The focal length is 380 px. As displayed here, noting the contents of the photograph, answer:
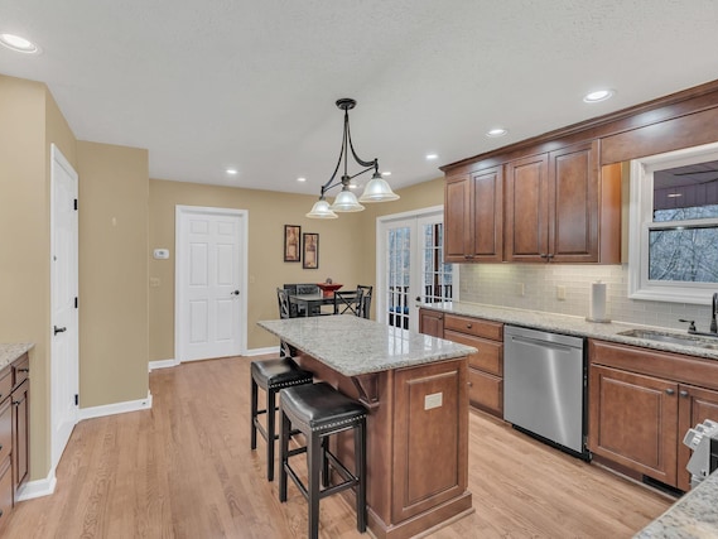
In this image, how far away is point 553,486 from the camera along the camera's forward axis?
2407 millimetres

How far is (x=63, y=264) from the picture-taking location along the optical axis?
2802 millimetres

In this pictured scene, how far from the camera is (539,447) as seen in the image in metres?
2.92

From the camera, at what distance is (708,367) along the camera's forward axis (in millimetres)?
2109

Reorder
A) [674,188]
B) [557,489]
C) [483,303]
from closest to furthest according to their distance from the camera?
[557,489]
[674,188]
[483,303]

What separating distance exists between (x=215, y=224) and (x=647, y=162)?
488 cm

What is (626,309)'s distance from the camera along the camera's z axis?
9.86 ft

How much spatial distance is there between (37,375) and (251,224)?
3.57 metres

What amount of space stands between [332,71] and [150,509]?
2.69 meters

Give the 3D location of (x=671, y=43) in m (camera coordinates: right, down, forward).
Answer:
(1.51, -1.09, 1.88)

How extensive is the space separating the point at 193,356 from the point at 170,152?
286cm

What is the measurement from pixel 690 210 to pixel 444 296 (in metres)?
2.61

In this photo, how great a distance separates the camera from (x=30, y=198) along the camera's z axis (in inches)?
86.9

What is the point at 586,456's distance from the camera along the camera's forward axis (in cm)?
270

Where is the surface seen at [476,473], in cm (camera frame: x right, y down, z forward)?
(78, 136, 255)

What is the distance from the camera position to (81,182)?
128 inches

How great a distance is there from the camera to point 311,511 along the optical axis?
5.92ft

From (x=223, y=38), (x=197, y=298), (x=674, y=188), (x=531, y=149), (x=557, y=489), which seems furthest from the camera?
(x=197, y=298)

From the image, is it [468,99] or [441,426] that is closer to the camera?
[441,426]

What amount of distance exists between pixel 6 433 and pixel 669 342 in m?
3.75

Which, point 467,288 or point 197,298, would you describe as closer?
point 467,288

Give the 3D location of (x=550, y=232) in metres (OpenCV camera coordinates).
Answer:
(1.60, -0.31, 3.22)

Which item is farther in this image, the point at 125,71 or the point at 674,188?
the point at 674,188
